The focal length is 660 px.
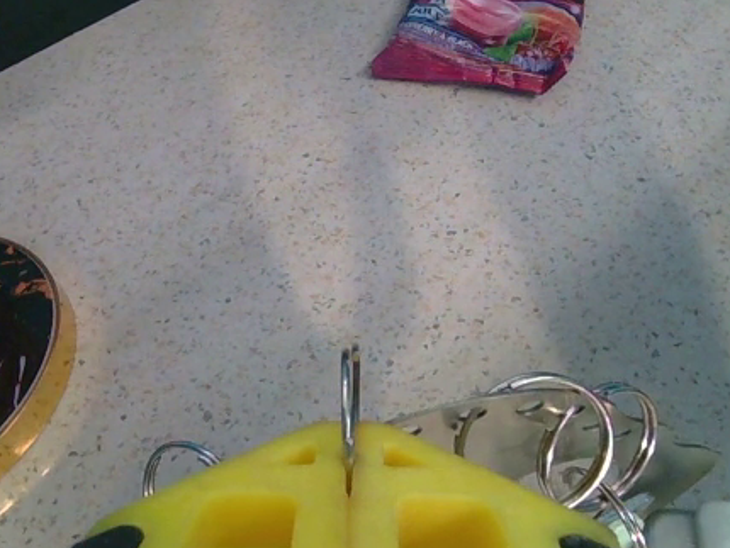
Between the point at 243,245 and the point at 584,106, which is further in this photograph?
the point at 584,106

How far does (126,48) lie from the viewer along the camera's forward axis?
0.485 meters

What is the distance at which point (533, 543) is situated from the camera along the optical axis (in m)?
0.065

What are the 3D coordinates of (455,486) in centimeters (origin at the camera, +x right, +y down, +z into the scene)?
(1.0, 2.3, 7.5)

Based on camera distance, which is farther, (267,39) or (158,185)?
(267,39)

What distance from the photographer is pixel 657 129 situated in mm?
388

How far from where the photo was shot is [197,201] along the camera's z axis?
38.2 cm

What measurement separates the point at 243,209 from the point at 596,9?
29.7 centimetres

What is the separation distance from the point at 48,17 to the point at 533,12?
0.363 m

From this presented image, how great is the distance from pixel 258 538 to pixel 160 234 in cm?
31.4

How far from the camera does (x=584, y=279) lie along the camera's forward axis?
0.329 meters

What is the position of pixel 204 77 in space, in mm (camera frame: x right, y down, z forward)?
(-114, -139, 455)

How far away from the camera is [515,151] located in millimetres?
386

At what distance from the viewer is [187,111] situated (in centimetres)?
43.3

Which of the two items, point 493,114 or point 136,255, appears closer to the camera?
point 136,255

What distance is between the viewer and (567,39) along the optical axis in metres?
0.417

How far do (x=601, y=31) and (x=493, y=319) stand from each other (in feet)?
0.832
